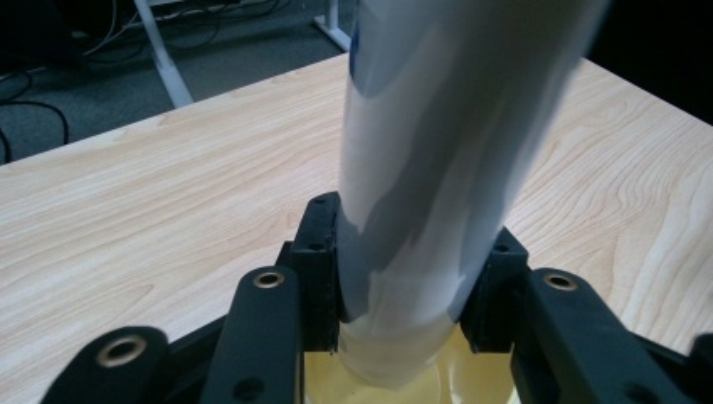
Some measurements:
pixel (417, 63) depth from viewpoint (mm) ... 47
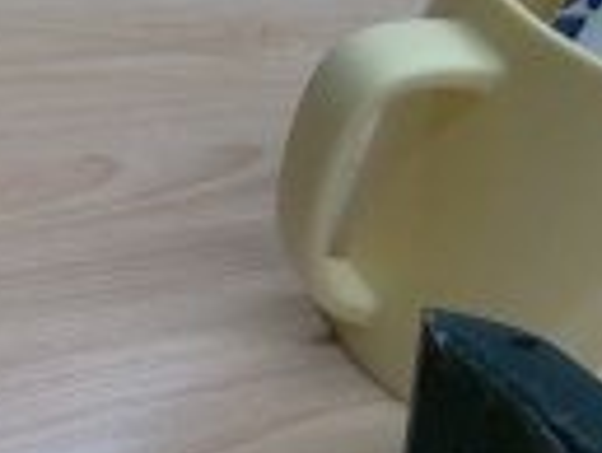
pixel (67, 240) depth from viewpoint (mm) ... 265
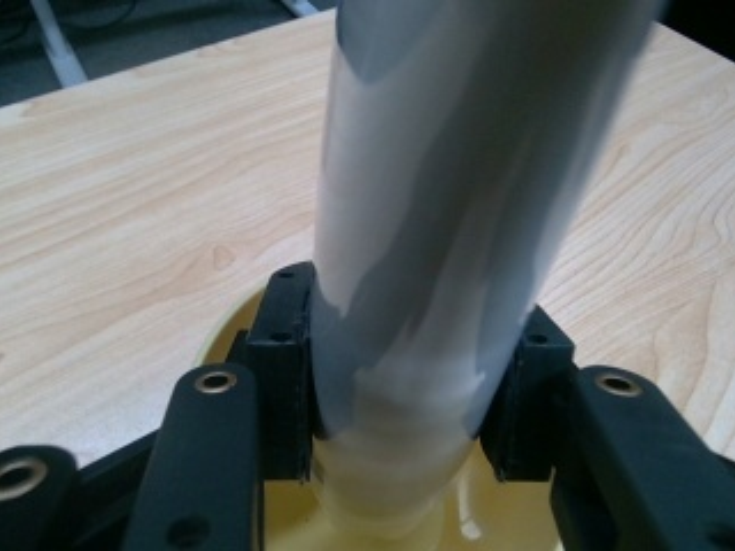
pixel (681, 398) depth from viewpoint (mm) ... 229
